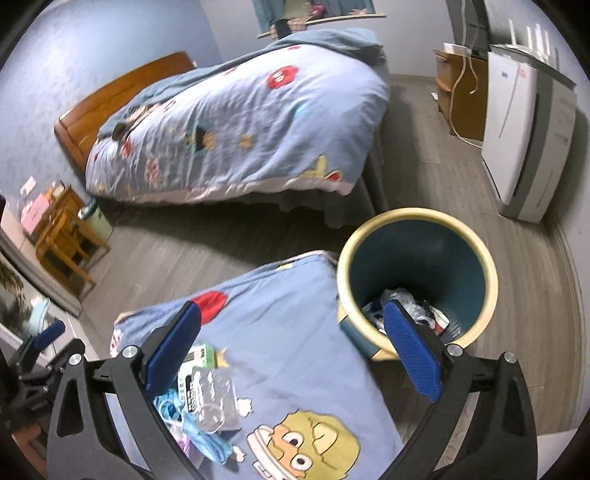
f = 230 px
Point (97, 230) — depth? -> 1.120 meters
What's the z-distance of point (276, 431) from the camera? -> 0.224 meters
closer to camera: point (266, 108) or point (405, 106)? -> point (266, 108)
